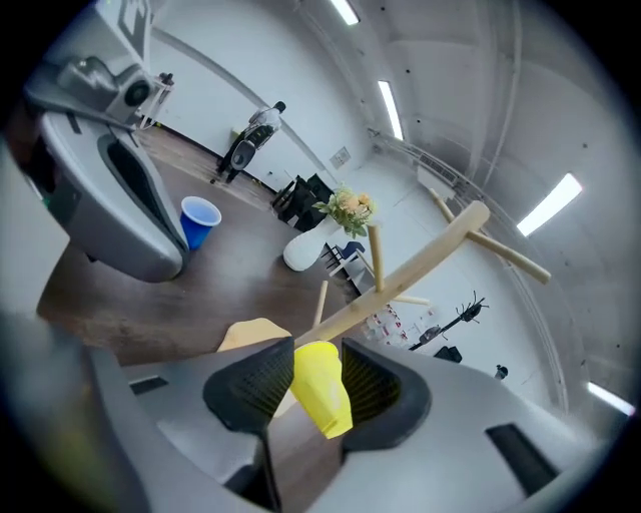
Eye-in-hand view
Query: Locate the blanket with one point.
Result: Can't see any blanket.
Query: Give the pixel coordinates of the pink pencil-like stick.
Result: Not visible.
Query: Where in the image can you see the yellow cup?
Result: (322, 386)
